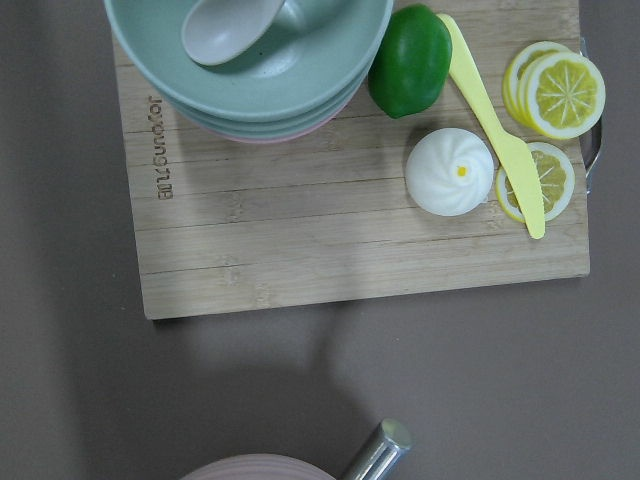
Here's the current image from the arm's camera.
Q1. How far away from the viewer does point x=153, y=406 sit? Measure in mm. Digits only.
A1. 347

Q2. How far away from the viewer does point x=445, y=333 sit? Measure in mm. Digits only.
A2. 359

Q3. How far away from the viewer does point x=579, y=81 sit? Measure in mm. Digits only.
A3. 319

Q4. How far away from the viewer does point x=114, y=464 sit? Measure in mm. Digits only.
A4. 349

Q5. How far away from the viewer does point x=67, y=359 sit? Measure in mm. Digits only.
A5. 340

